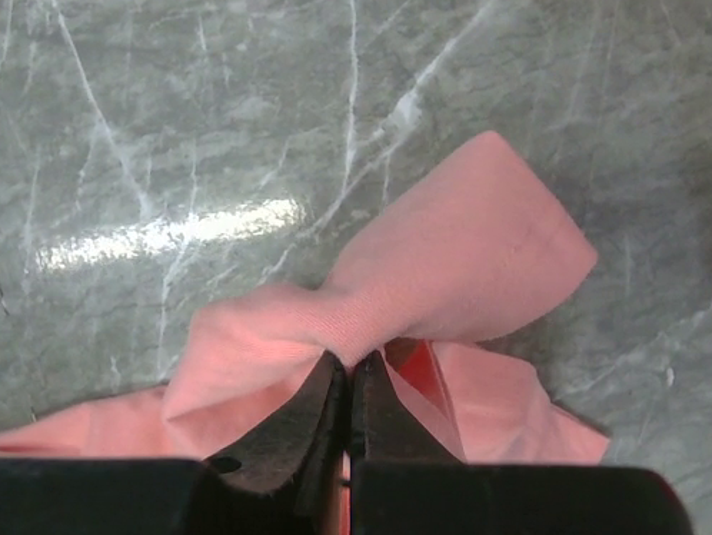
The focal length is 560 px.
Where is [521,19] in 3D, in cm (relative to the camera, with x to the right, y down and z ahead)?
(7.8, -11.7, 26.7)

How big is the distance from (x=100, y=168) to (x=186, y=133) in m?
0.049

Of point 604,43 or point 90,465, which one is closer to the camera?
point 90,465

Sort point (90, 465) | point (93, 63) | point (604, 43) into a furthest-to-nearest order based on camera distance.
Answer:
point (93, 63) > point (604, 43) > point (90, 465)

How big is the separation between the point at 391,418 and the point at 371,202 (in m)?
0.194

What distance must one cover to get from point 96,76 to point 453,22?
17.9cm

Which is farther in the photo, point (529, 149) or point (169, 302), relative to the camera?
point (169, 302)

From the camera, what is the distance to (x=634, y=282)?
0.272m

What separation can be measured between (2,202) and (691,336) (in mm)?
360

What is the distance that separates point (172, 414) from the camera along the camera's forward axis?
19.5 centimetres

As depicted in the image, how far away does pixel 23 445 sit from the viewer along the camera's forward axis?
0.991 ft

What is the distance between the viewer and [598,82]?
0.266m

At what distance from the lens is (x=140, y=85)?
287 mm

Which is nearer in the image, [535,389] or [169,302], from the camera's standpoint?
[535,389]

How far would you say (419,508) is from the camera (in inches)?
1.24

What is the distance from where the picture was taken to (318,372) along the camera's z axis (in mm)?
126

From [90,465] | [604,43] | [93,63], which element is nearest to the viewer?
[90,465]

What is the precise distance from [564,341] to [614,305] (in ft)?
0.098

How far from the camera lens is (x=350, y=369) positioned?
13.1cm

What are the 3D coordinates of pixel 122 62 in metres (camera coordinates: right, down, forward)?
(-0.117, -0.102, 0.287)

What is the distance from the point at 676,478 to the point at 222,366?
243mm

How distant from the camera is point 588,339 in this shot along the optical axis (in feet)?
0.906

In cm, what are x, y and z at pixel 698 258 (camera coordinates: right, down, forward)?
(16.7, -0.5, 26.8)
